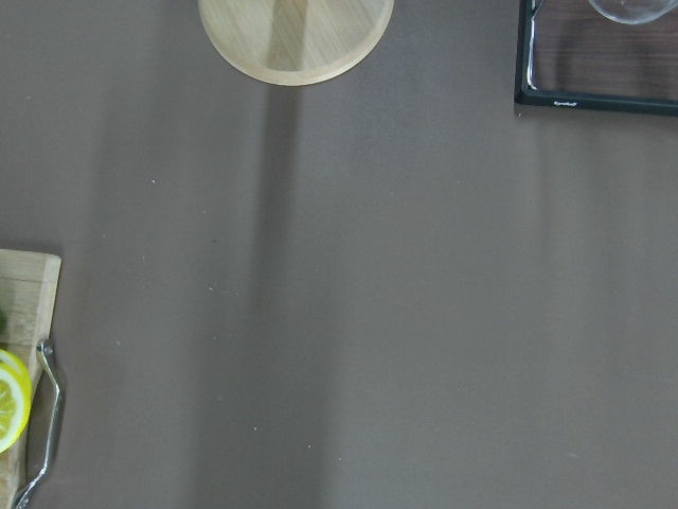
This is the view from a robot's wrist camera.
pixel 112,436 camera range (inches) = 13.2
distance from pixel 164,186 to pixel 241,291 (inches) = 3.8
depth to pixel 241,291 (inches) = 13.6
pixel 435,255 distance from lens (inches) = 13.4
